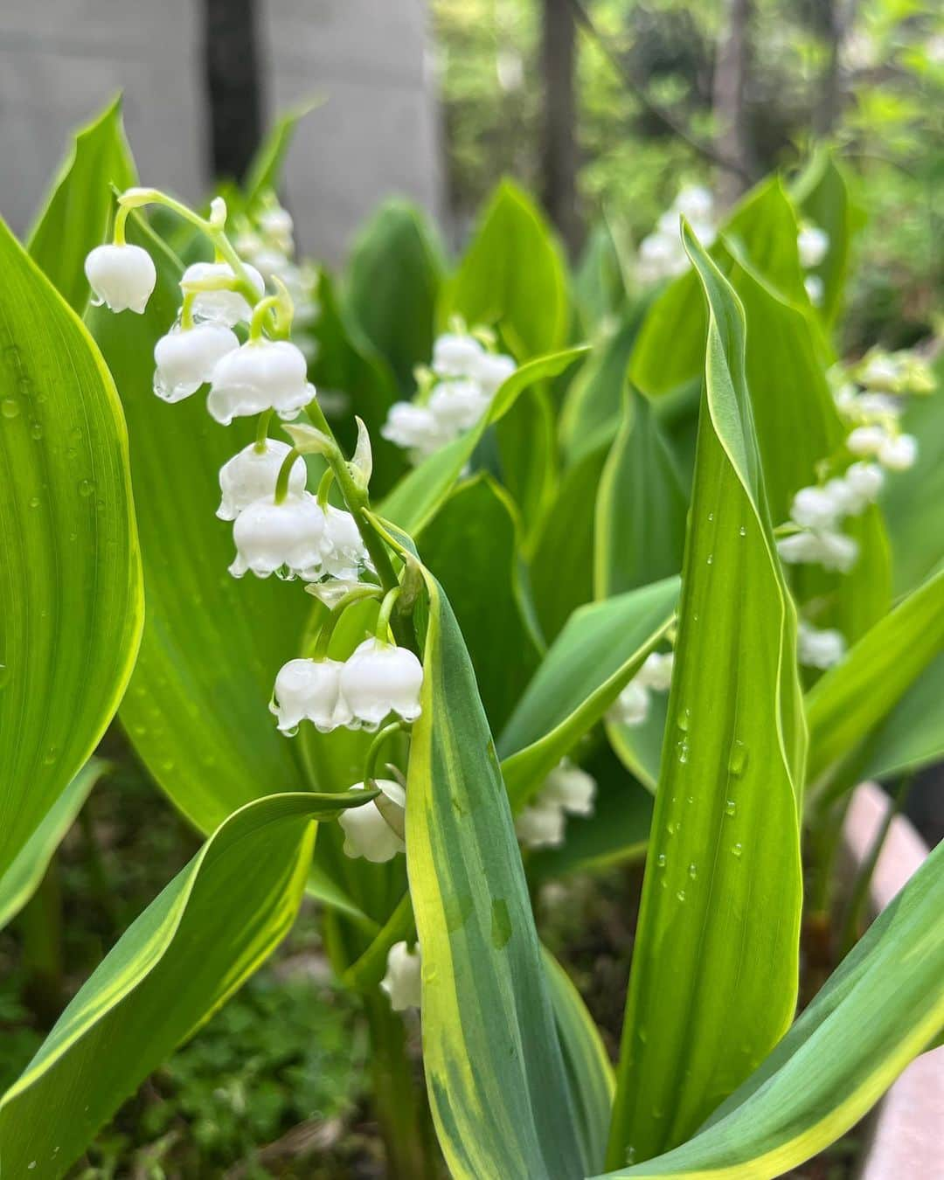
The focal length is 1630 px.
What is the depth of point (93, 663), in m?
0.16
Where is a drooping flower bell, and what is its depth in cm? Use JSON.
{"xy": [260, 381], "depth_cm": 13.5}
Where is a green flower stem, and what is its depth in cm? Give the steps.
Position in the image: (356, 501)
Edge pixels: (310, 401), (391, 587)
Span in pixels = √((391 - 310)² + (587 - 401)²) = 203 px
Real span ≈ 1.8 cm
Distance = focal length × real span / span in pixels = 1630 × 1.8 / 203 = 14.5 cm
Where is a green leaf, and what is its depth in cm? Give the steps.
Position in the image: (715, 793)
Edge pixels: (680, 1140), (701, 248)
Span in pixels = √((701 - 680)² + (1140 - 248)²) = 892 px
Real span ≈ 8.4 cm
Distance = focal length × real span / span in pixels = 1630 × 8.4 / 892 = 15.3 cm
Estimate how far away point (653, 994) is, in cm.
15.9
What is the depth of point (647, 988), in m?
0.16
